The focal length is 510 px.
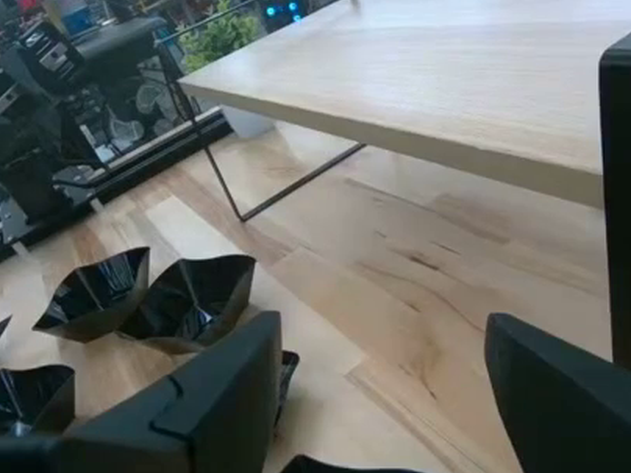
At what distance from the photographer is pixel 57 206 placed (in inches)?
25.87

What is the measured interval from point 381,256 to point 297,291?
6.8 centimetres

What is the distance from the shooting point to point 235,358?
8.2 cm

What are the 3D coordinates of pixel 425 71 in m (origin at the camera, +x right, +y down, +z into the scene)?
(0.053, -0.079, 0.243)

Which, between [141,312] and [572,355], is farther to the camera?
[141,312]

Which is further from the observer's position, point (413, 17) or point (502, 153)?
point (413, 17)

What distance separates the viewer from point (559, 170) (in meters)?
0.14

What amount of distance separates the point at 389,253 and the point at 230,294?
12.2 cm

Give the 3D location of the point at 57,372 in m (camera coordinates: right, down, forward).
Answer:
(-0.177, 0.093, 0.352)

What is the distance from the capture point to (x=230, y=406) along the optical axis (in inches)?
2.87

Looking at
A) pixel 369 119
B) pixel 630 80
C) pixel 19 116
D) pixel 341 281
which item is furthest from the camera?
pixel 19 116

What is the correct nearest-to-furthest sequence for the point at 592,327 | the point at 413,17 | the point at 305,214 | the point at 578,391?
1. the point at 578,391
2. the point at 592,327
3. the point at 413,17
4. the point at 305,214

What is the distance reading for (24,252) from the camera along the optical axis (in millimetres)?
629

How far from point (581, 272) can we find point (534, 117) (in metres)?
0.17

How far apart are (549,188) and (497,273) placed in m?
0.19

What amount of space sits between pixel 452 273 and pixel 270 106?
161mm

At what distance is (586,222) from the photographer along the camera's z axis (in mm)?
334

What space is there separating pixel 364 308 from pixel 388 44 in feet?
0.55

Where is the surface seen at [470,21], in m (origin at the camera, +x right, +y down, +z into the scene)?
(0.088, -0.122, 0.286)

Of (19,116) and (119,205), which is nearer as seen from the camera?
(19,116)

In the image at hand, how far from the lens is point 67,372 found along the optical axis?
13.86 inches

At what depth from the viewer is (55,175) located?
69.8 centimetres

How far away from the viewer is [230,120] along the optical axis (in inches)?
27.87
